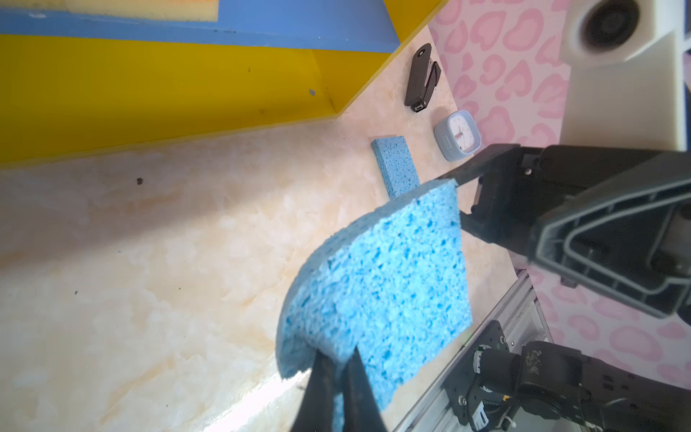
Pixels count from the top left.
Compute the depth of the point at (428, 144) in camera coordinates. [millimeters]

511 millimeters

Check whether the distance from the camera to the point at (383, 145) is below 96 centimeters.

Yes

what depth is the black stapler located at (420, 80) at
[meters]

0.490 meters

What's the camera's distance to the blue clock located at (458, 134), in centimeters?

51.0 centimeters

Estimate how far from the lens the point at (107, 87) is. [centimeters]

22.7 centimeters

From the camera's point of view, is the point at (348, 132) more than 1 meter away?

No

